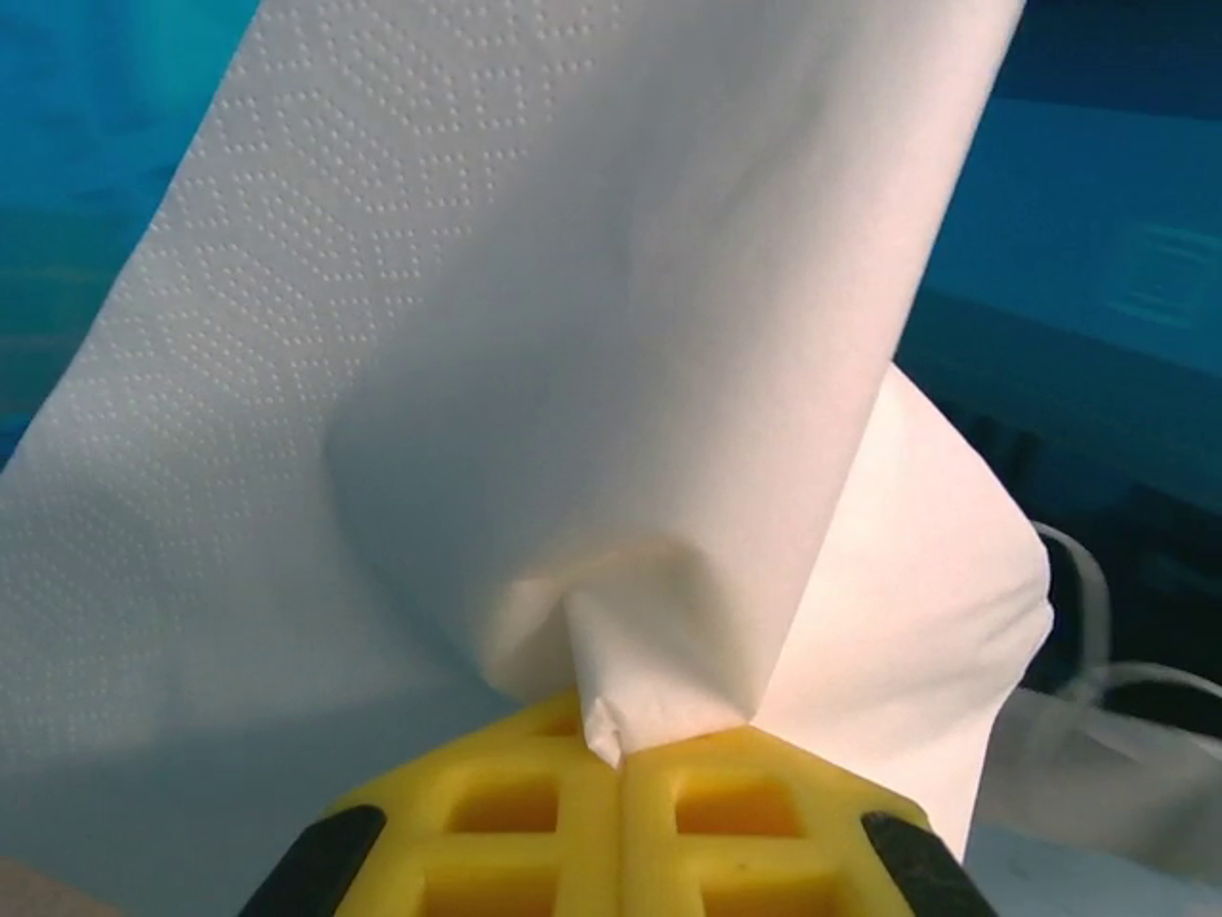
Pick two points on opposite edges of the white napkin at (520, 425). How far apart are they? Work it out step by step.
Physical size: about 12.1 cm
Edge pixels: (35, 425), (946, 425)
Apparent size = 946 - 35 = 911 px
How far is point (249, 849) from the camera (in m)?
0.090
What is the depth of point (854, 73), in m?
0.081
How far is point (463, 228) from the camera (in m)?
0.087
